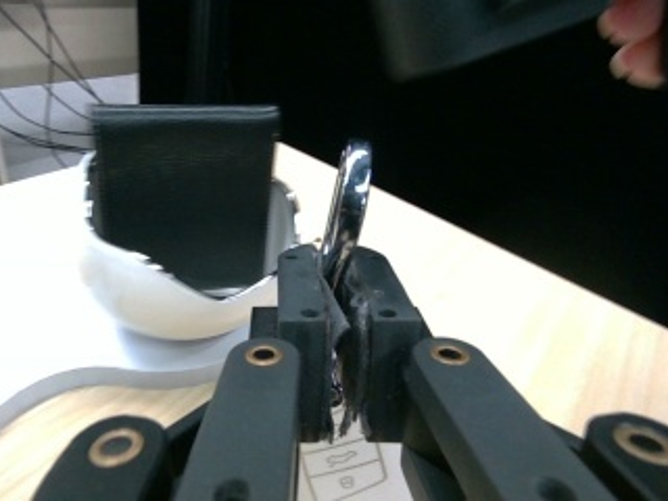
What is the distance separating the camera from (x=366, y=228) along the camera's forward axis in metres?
0.45

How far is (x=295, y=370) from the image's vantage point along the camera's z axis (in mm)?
67

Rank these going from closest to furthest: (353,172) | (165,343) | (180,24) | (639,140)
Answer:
1. (353,172)
2. (165,343)
3. (639,140)
4. (180,24)

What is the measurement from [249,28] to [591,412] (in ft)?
3.88

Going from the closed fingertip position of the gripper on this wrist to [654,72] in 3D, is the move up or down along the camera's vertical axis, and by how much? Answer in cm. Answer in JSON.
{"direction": "up", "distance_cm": 5.3}

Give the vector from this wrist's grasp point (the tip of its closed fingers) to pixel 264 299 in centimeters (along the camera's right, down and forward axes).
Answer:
(-3.7, 2.0, 12.6)

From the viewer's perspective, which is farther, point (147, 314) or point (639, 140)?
point (639, 140)

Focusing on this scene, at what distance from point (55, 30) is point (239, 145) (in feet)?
4.58

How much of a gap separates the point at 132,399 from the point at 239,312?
0.08 m

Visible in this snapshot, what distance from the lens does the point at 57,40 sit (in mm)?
1261

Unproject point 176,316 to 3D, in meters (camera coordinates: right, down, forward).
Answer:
(-0.078, 0.032, 0.217)

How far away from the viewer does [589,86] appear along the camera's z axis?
0.77 m

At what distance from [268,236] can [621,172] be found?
2.378 feet

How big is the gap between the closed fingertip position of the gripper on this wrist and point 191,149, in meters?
0.15

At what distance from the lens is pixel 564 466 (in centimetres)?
5.1

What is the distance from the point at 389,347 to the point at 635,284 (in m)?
0.92

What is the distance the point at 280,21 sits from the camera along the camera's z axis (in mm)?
1118

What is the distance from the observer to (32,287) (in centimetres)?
28.1

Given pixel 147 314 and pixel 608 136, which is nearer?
pixel 147 314

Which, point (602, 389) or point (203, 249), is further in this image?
point (602, 389)

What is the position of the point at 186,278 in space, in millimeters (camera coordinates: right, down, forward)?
(-87, 17, 259)

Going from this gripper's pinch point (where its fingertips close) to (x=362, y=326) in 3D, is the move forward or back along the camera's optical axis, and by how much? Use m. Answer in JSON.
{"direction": "back", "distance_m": 0.030}

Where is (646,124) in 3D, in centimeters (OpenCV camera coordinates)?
(47.6, -19.4, 73.9)

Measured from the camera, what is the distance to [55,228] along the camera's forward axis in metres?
0.34

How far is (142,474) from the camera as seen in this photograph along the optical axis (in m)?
0.05

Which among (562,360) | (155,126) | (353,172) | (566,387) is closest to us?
(353,172)

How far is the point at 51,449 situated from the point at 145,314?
0.258ft
